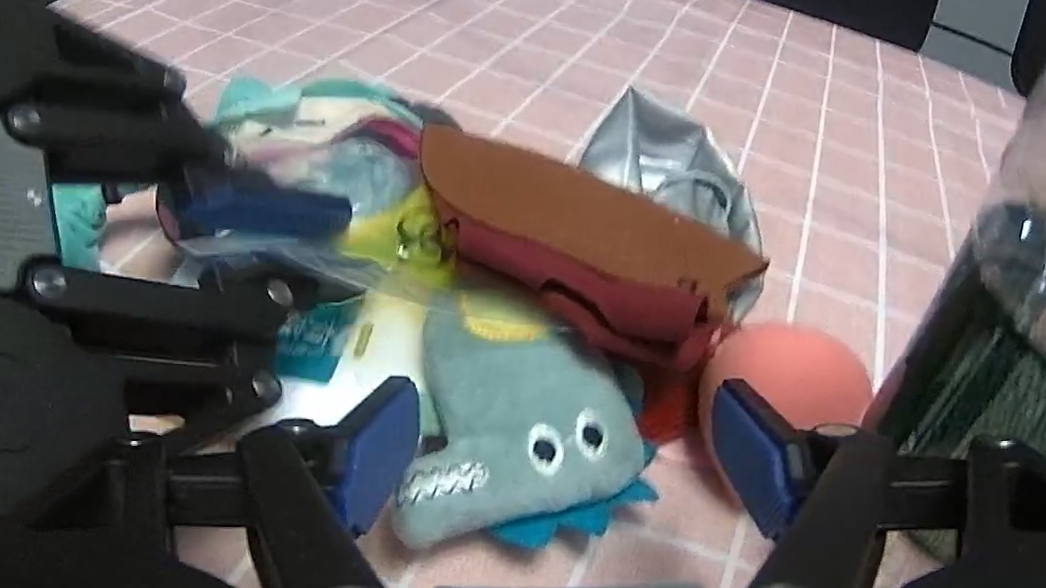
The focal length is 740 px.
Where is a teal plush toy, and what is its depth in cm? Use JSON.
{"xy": [540, 453], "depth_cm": 17.5}
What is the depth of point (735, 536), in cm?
19.4
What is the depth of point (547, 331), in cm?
19.2
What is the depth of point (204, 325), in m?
0.140
